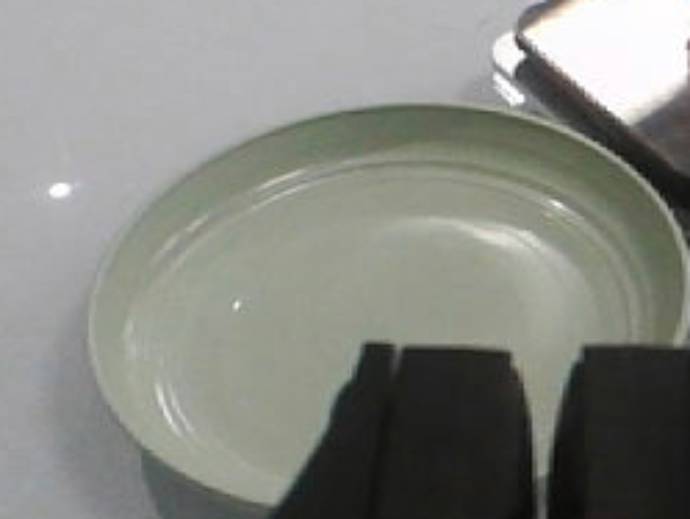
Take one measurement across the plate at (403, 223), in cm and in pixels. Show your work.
Real span ≈ 19.6 cm
Opposite edges: (88, 340), (686, 250)
Apparent span = √((686 - 88)² + (340 - 250)²) = 605 px
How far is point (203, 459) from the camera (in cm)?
41.0
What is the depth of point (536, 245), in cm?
49.8
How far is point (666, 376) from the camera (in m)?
0.110
